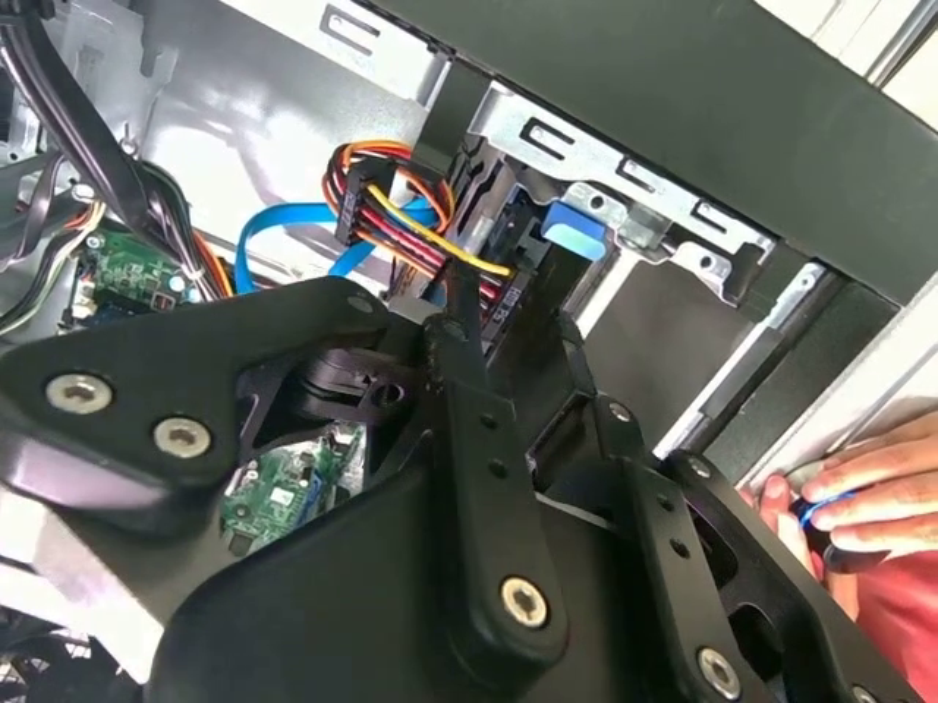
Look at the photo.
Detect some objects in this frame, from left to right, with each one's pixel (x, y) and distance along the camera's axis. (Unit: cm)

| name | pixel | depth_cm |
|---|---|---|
| black sleeved cable | [28, 54] | 14.9 |
| black sleeved cable | [43, 195] | 21.1 |
| multicolored wire bundle | [57, 251] | 28.4 |
| green circuit board | [126, 265] | 29.6 |
| multicolored wire bundle | [179, 239] | 22.9 |
| green circuit board | [280, 491] | 37.5 |
| multicolored wire bundle | [422, 248] | 15.7 |

